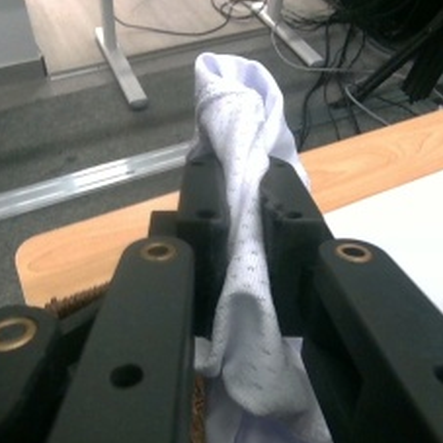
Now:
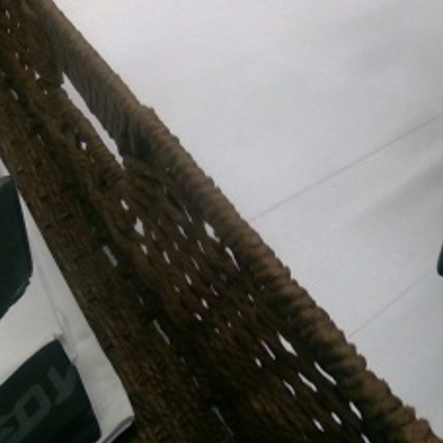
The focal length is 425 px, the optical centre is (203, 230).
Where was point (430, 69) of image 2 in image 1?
out of view
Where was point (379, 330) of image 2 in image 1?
out of view
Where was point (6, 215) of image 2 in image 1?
on the gripper
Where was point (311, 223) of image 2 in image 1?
out of view
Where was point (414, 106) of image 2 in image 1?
out of view
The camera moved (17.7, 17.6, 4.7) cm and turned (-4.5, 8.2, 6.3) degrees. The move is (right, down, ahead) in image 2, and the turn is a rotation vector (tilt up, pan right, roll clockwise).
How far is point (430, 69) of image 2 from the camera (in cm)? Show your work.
Same point in image 1: out of view, so can't triangulate
Estimated depth ≈ 39.6 cm
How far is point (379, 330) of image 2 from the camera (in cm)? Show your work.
Same point in image 1: out of view, so can't triangulate
Estimated depth ≈ 24.6 cm
